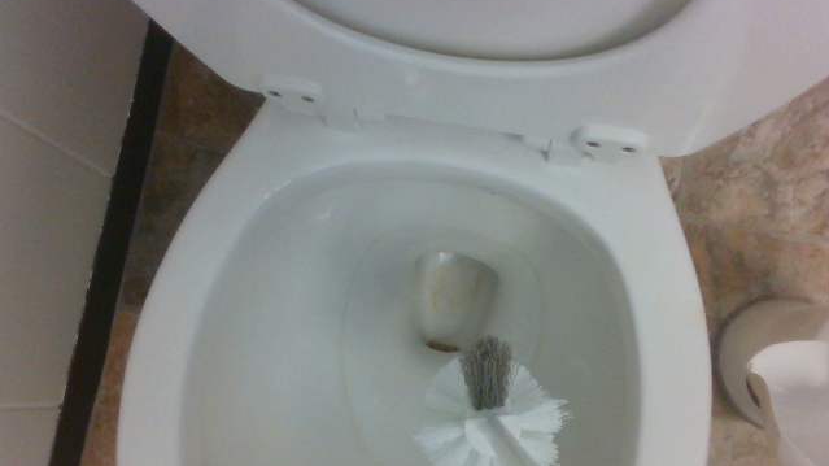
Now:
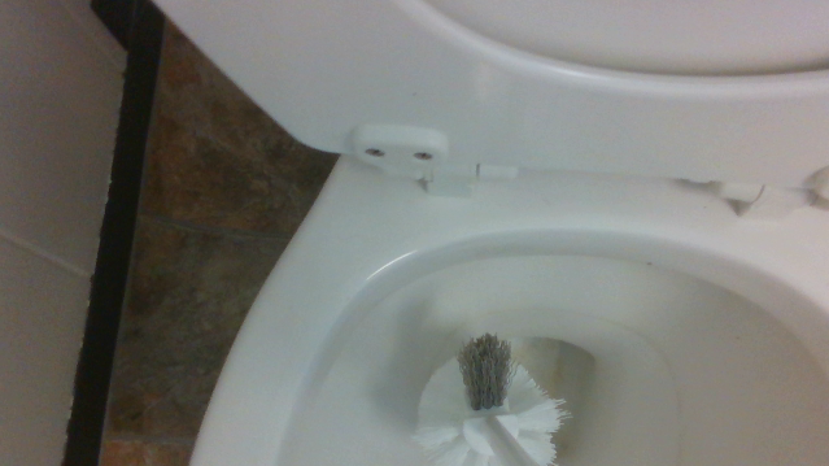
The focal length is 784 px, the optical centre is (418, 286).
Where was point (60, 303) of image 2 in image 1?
[84, 194]
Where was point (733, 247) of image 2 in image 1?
[541, 184]
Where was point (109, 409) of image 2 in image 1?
[123, 287]
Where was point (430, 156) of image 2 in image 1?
[312, 100]
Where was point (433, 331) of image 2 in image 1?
[356, 237]
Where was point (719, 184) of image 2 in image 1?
[522, 137]
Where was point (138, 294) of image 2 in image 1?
[152, 195]
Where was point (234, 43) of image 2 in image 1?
[169, 14]
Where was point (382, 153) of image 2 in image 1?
[279, 95]
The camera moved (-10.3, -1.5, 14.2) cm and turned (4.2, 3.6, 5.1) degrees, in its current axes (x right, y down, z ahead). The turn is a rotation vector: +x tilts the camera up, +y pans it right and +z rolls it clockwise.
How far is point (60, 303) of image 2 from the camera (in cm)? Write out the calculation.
Same point in image 1: (84, 194)
Lens distortion: small
Without the rotation = (84, 194) rotated by (-4.2, -3.6, -5.1) degrees = (21, 283)
Parallax in x = 21 - 60 = -39 px
Pixels from centre = 21 - 418 = -397 px
Depth = (focal length * move right - pixels from centre * move ahead) / parallax = (784 * (-10.3) - (-397) * 14.2) / (-39) = (-8075.2 - (-5637.4)) / (-39) = -2437.8 / (-39) = 62.5 cm
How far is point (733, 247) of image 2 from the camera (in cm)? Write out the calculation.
Same point in image 1: (541, 184)
Lens distortion: small
Without the rotation = (541, 184) rotated by (-4.2, -3.6, -5.1) degrees = (483, 234)
Parallax in x = 483 - 733 = -250 px
Pixels from centre = 483 - 418 = 65 px
Depth = (focal length * move right - pixels from centre * move ahead) / parallax = (784 * (-10.3) - 65 * 14.2) / (-250) = (-8075.2 - 923) / (-250) = -8998.2 / (-250) = 36.0 cm
